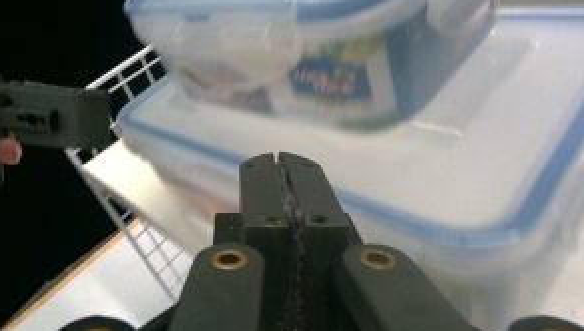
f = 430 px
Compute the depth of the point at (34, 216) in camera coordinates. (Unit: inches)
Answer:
About 44.1 inches.
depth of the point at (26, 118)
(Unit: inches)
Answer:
About 6.8 inches.
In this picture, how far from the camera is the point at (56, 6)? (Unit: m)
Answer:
About 1.019 metres.
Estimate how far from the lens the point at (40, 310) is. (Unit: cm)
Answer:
About 50.4 centimetres.
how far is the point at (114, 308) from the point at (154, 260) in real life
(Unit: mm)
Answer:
About 72 millimetres.
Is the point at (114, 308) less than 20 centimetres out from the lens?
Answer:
No.
